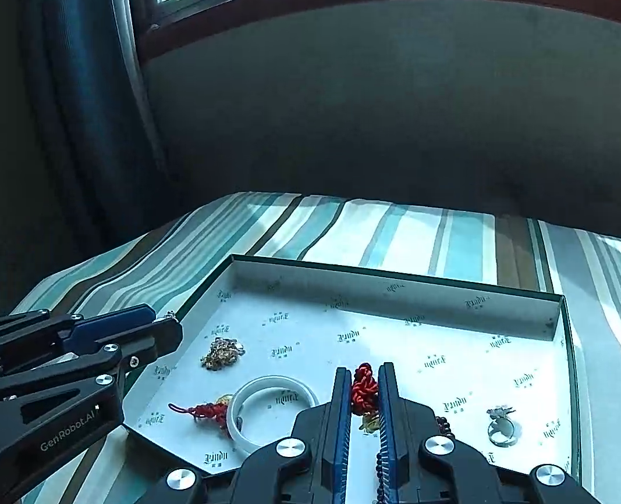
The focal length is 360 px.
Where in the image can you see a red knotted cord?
[364,395]

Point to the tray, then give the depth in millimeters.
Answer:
(396,278), 307 millimeters

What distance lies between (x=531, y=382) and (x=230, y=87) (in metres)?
0.813

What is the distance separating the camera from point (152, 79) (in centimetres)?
82.8

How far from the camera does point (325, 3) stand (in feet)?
1.887

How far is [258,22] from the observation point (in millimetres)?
648

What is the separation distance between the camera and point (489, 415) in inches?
8.15

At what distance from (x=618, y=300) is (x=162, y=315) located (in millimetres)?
512

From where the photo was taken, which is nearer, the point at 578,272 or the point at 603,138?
the point at 578,272

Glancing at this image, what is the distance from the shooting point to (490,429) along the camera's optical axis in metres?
0.198

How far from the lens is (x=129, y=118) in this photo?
0.783 m

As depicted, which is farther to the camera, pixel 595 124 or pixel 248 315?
pixel 595 124

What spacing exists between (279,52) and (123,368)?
0.715 meters

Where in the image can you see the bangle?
[274,412]

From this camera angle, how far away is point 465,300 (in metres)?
0.285

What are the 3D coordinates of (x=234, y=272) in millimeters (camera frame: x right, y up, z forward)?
(-83, -21, 382)

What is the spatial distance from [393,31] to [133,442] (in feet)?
2.342

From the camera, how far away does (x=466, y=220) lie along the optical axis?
1.462 feet

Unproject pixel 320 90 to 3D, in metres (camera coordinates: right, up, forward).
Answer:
(0.011, 0.335, 0.688)

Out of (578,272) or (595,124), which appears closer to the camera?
(578,272)
